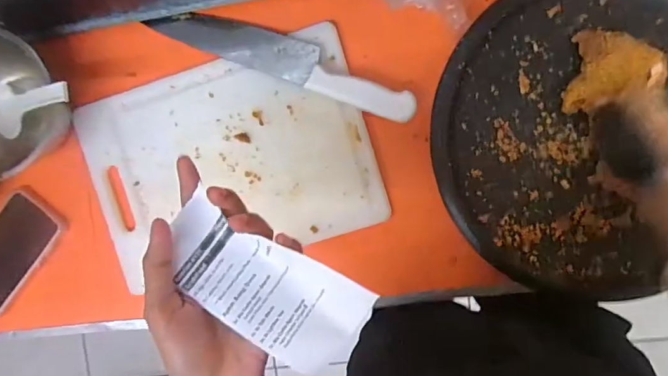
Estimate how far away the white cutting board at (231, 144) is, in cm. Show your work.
Edges: (99, 206), (365, 123)
Actual span ≈ 34.1 cm
Apparent span = sqrt((365 - 99)^2 + (206 - 123)^2) = 279 px
Focal length ≈ 460 px
Depth = focal length * actual span / apparent span = 460 * 34.1 / 279 = 56.2 cm
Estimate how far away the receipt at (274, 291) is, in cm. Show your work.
Edges: (170, 229), (357, 343)
Actual span ≈ 14.7 cm
Apparent span = sqrt((357 - 170)^2 + (343 - 229)^2) = 219 px
Depth = focal length * actual span / apparent span = 460 * 14.7 / 219 = 30.9 cm
